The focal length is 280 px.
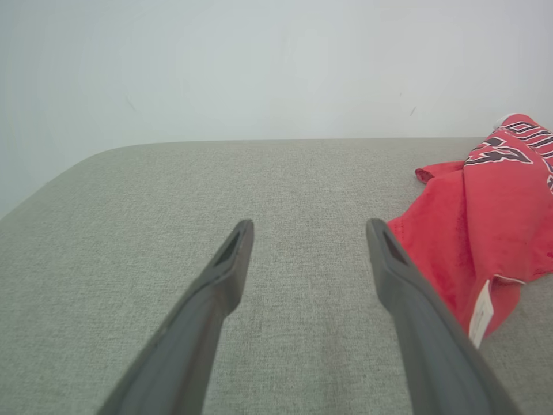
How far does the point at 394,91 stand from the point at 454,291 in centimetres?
50.9

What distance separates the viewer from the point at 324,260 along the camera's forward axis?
0.22m

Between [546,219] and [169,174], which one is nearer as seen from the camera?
[546,219]

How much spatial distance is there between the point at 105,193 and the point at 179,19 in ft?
1.25

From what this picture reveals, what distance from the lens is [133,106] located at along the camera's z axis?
0.61m

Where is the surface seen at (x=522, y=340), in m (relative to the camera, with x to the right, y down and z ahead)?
(0.159, 0.086, 0.155)

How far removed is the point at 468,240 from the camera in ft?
0.62

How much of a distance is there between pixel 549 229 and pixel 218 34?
1.922 ft

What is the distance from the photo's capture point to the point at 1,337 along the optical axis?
0.639ft

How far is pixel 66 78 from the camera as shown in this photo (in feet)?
1.95

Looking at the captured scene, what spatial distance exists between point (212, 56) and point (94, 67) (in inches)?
9.34

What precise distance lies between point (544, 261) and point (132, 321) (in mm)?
306

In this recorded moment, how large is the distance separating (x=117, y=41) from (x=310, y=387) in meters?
0.66

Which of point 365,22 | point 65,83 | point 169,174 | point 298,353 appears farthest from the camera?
point 65,83

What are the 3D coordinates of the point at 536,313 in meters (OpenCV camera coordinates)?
(0.180, 0.074, 0.166)

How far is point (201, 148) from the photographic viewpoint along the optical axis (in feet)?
1.44

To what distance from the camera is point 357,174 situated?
320 millimetres

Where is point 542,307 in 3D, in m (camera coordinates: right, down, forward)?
(0.188, 0.071, 0.168)

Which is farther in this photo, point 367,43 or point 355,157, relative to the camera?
point 367,43

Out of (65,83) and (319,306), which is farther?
(65,83)

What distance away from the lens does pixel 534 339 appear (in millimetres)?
154

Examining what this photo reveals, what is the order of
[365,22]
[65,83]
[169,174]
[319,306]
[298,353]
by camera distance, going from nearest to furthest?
[298,353] < [319,306] < [169,174] < [365,22] < [65,83]

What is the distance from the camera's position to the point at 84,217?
297 millimetres
